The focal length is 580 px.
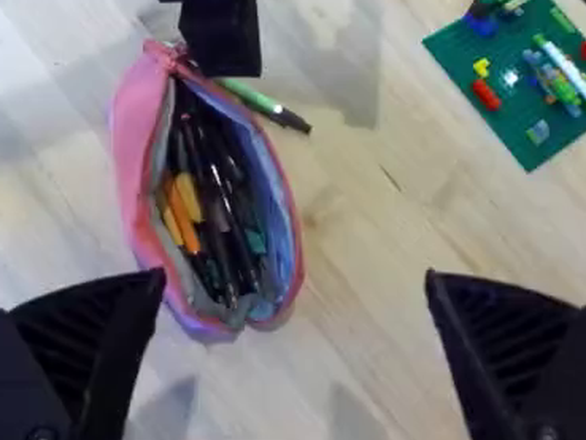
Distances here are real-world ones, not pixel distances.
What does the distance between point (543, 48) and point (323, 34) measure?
0.209 metres

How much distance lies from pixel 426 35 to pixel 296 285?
0.312 metres

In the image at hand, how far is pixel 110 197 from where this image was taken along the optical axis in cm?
45.2

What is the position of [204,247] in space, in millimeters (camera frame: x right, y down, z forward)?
(-64, 19, 415)

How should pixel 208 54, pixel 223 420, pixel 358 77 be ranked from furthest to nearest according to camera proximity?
pixel 358 77 > pixel 223 420 > pixel 208 54

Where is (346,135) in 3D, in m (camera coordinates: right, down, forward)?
(0.047, -0.073, 0.509)

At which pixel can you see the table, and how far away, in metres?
[299,366], 0.437 metres

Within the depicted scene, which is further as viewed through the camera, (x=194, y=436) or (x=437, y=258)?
(x=437, y=258)

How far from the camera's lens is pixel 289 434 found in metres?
0.419

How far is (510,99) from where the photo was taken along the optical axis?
21.69 inches

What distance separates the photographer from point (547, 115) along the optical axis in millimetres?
553

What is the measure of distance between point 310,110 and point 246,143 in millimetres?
129

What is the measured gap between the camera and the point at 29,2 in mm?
494

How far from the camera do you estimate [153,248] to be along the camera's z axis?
14.48 inches

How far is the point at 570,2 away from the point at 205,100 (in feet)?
1.425

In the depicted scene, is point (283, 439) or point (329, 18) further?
point (329, 18)

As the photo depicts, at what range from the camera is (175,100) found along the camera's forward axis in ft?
1.348

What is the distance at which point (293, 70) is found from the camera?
52.1cm
